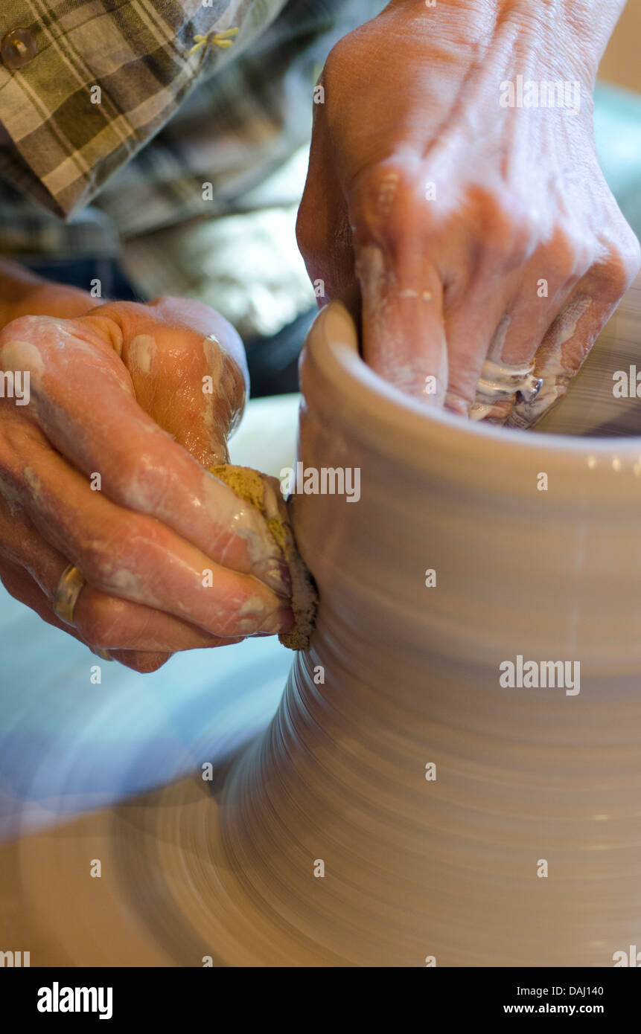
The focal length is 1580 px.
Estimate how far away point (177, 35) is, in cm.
70.2
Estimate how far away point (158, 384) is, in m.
0.61
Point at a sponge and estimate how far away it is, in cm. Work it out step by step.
Pixel: (286, 541)
Edge pixels: (246, 466), (309, 644)
Apparent size = √((309 - 246)² + (644 - 466)²) = 189 px
Real size ≈ 6.3 cm
Distance = focal length · real size / apparent size = 1580 · 6.3 / 189 = 52.7 cm
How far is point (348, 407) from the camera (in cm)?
46.9
